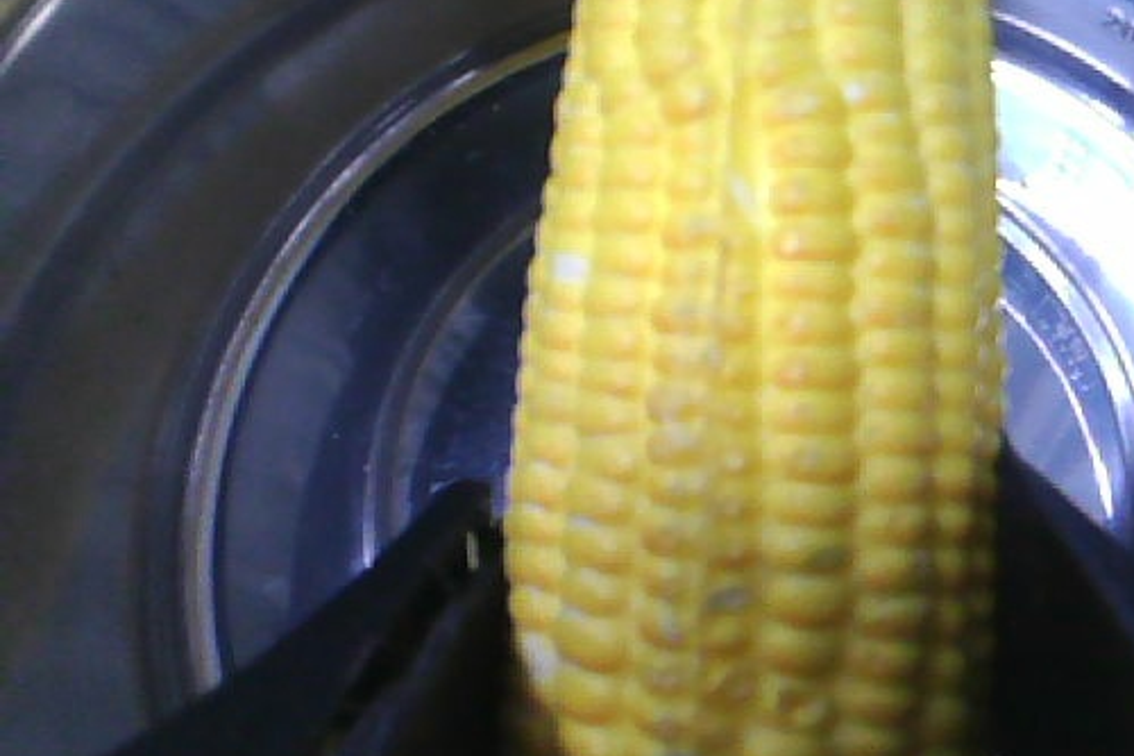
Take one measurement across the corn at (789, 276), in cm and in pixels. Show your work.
True size: about 4.2 cm
Endpoints: (531, 276), (999, 276)
Apparent size = 999 - 531 = 468 px
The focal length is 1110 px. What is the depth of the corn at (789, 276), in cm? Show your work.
Depth = focal length * true size / apparent size = 1110 * 4.2 / 468 = 10.0 cm
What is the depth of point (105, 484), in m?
0.165
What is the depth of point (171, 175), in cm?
16.9
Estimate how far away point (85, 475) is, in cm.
16.2
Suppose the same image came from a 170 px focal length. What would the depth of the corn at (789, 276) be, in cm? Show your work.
Depth = focal length * true size / apparent size = 170 * 4.2 / 468 = 1.5 cm
